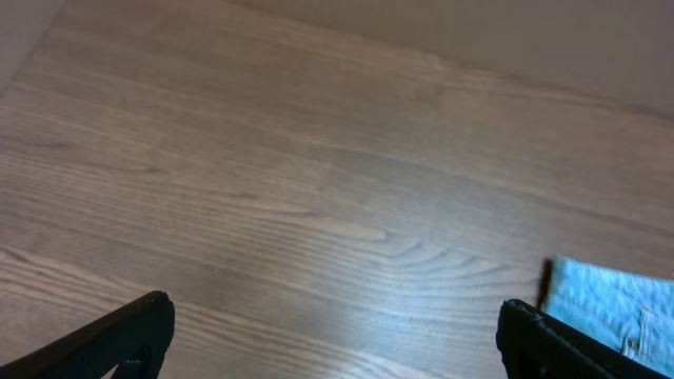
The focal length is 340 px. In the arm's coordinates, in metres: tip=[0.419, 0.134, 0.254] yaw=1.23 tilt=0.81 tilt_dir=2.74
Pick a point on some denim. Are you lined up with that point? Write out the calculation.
Denim: at (612, 303)
Where the gripper would land if lowered vertically: (319, 313)
Offset right in the picture ≈ 0.311 m
Offset up in the picture ≈ 0.013 m
Picture right, in the arm's axes = (cos(yaw), sin(yaw)) = (cos(1.23), sin(1.23)) = (0.334, 0.942)
Picture up, in the arm's axes = (-sin(yaw), cos(yaw)) = (-0.942, 0.334)
Move = offset right × picture right + offset up × picture up = 0.311 × (0.334, 0.942) + 0.013 × (-0.942, 0.334) = (0.092, 0.297) m
Target = tip + move = (0.419, 0.134) + (0.092, 0.297) = (0.511, 0.431) m
Length of the move = √(0.092² + 0.297²) = 0.311 m
Lined up (within 0.02 m)? 0.311 ≥ 0.02, so no
